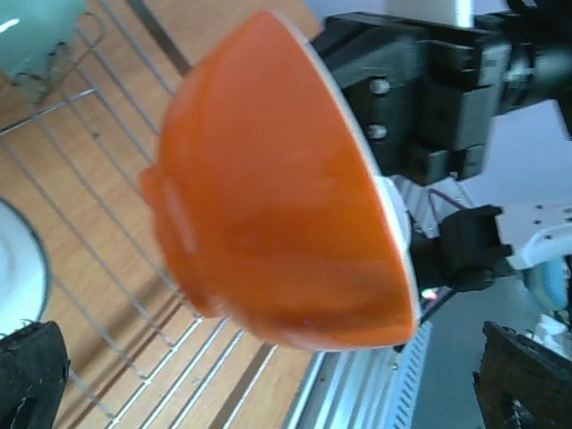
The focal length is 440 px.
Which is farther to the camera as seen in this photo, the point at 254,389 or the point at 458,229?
the point at 458,229

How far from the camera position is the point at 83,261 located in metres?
0.32

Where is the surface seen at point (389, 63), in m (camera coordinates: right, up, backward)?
(0.043, 0.062, -0.179)

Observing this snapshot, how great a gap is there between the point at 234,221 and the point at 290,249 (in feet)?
0.05

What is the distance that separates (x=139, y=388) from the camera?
317 millimetres

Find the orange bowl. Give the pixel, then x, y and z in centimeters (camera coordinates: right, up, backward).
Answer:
(269,188), at (-0.4, 0.6, -10.5)

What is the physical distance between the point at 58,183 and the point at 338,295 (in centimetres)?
28.3

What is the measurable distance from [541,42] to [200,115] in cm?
19.3

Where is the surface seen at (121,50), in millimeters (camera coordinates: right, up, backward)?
(-156, 155, -397)

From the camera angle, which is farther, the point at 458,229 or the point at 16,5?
the point at 458,229

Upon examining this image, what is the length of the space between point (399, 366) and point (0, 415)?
52.0 centimetres

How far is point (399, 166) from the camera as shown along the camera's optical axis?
20.9cm

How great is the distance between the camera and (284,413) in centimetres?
40.1

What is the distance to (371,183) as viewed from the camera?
0.10 m

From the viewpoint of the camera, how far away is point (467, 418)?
1.974 feet

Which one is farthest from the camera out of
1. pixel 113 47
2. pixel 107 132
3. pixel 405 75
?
pixel 113 47

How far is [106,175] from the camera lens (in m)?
0.35

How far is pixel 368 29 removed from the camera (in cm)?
18.9
